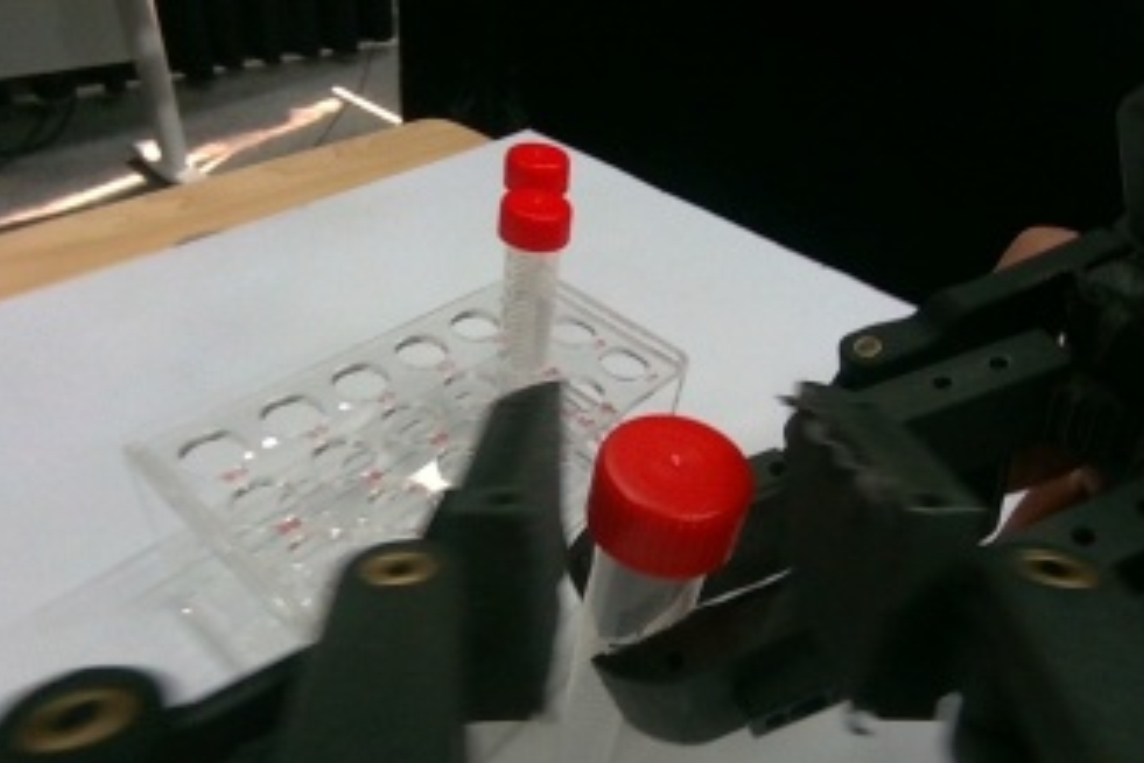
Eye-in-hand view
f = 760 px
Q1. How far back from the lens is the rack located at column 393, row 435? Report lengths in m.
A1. 0.221 metres

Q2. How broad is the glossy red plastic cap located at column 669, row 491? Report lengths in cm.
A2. 2.1 centimetres

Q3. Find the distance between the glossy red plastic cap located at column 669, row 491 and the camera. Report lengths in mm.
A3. 96 millimetres

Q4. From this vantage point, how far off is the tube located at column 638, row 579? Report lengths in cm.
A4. 10.1 centimetres

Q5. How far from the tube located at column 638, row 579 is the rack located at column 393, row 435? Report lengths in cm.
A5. 13.8 centimetres

